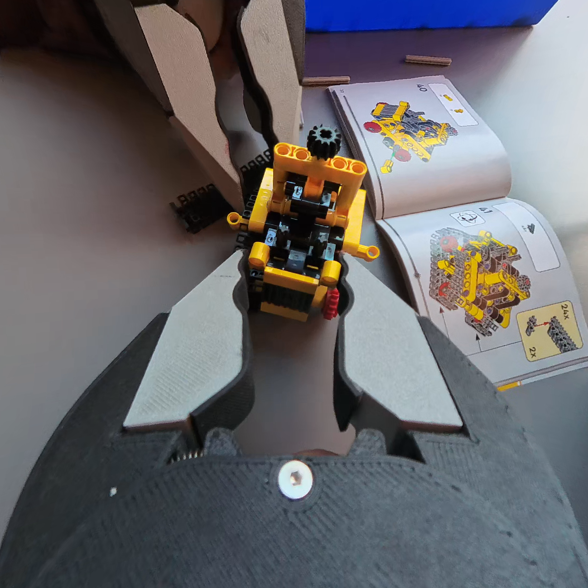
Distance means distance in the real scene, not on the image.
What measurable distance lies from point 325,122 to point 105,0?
0.143 m

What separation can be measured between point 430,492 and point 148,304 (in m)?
0.162

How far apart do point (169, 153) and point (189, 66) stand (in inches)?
2.98

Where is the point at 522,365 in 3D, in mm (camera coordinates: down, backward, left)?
(40, -170, -133)

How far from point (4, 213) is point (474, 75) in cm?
36.5

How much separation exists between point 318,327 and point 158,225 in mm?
119

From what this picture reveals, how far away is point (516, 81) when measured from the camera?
239 millimetres

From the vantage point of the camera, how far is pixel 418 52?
0.240m

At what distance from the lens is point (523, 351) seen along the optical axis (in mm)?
171

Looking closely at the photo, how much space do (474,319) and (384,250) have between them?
0.065 m

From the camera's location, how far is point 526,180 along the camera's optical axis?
21.1 cm

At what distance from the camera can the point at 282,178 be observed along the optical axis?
4.99 inches

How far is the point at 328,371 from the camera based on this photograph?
16.5 centimetres

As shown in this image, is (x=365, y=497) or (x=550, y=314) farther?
(x=550, y=314)

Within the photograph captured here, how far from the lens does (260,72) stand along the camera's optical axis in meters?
0.143

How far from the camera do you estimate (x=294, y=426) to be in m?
0.157

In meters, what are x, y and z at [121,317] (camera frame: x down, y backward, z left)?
(0.013, -0.165, 0.099)

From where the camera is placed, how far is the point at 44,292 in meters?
0.166

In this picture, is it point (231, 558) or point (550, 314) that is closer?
point (231, 558)

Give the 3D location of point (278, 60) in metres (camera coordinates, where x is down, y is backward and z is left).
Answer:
(-0.122, -0.144, 0.008)
